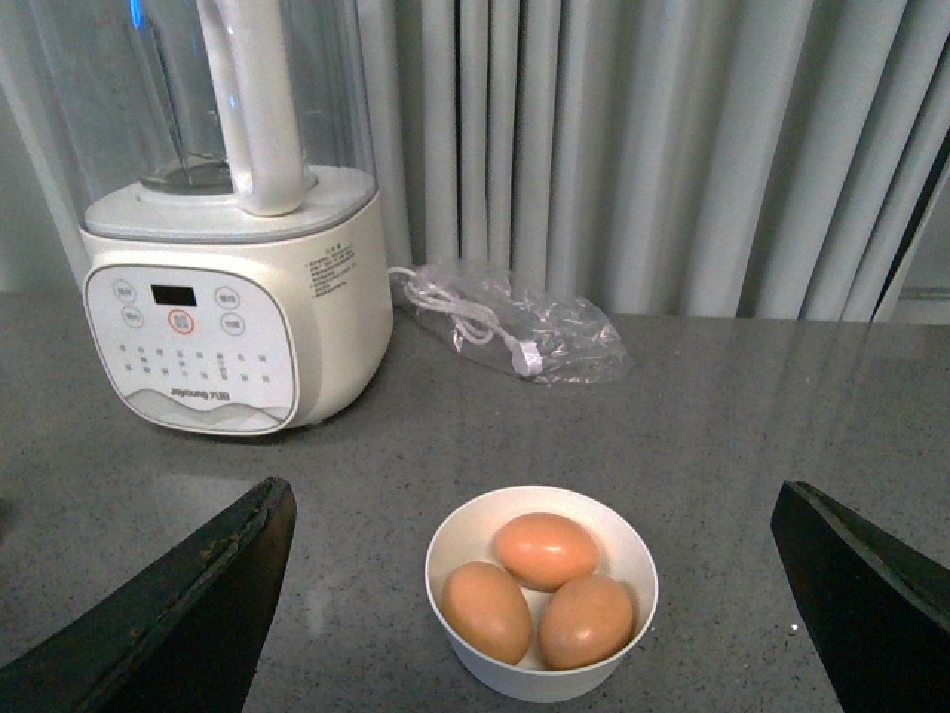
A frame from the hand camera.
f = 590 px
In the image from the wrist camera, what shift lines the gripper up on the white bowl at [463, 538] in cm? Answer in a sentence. Lining the jaws up with the white bowl requires a translation of 1.6cm left and 18.4cm down.
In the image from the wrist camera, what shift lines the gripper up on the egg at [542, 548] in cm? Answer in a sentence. Lining the jaws up with the egg at [542, 548] requires a translation of 2.8cm right and 17.9cm down.
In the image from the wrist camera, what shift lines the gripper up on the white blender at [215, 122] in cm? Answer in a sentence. Lining the jaws up with the white blender requires a translation of 18.6cm left and 1.2cm up.
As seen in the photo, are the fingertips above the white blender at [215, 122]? No.
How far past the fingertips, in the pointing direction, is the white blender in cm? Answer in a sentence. The gripper's remaining advance to be level with the white blender is 35.2cm.
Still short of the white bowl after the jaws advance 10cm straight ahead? yes
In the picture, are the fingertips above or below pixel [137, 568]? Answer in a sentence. The fingertips appear above pixel [137, 568] in the picture.
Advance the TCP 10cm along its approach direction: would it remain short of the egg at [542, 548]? yes
